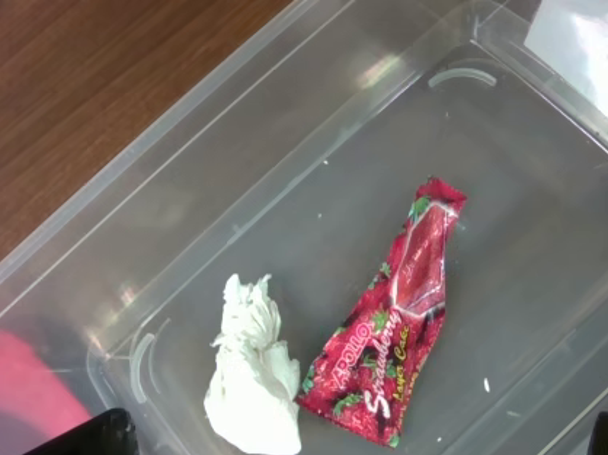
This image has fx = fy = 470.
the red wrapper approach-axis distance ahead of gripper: 134 millimetres
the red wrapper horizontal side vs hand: Right
